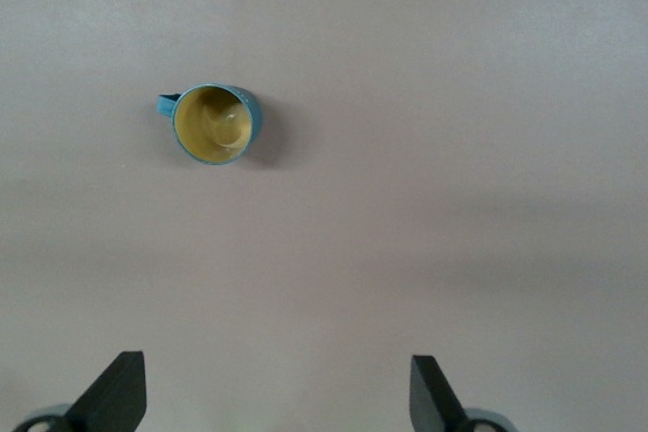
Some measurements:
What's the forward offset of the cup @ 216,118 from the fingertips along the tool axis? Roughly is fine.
~40 cm
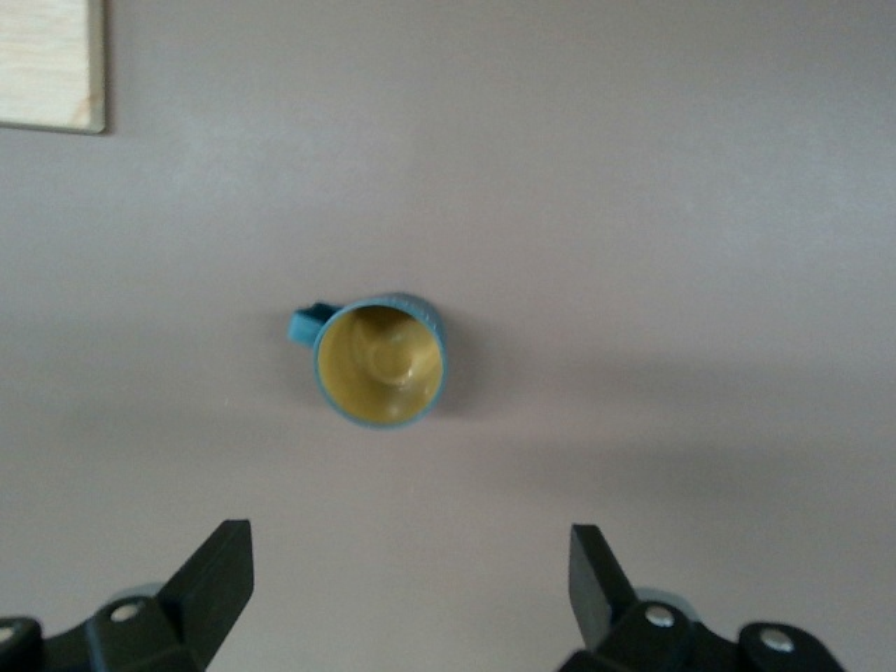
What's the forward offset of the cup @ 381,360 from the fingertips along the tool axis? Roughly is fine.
~27 cm
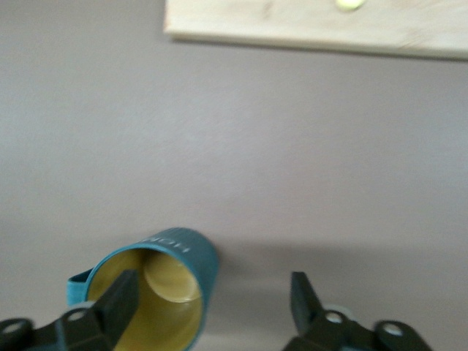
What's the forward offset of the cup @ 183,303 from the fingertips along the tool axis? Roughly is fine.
~10 cm
